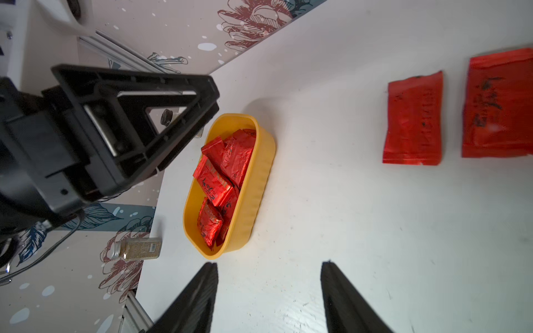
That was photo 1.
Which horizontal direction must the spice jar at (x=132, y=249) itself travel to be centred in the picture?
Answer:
right
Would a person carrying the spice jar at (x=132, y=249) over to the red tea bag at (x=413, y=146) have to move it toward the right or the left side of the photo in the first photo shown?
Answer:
right
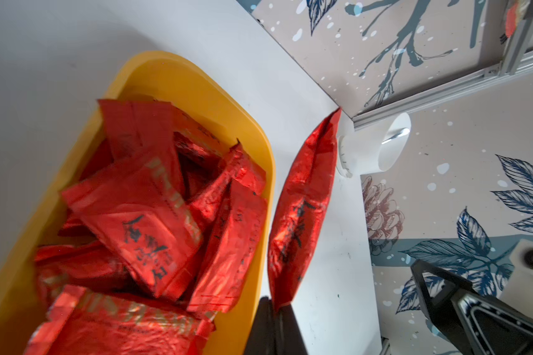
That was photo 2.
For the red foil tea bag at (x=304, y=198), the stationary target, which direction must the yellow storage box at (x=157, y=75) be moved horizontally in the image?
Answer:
right
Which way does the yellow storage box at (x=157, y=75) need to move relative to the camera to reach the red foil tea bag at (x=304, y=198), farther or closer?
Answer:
closer
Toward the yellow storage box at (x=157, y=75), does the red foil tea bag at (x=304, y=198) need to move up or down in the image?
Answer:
up
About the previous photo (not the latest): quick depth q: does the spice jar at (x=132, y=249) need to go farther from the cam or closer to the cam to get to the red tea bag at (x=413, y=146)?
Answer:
closer
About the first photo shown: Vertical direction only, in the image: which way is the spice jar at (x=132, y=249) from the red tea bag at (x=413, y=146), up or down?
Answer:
down
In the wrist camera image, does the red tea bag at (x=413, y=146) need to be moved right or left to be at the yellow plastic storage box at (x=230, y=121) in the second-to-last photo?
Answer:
left
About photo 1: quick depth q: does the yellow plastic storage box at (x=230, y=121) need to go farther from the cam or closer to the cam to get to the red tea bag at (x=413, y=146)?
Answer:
closer
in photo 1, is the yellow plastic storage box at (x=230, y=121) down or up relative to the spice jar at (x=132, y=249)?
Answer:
up
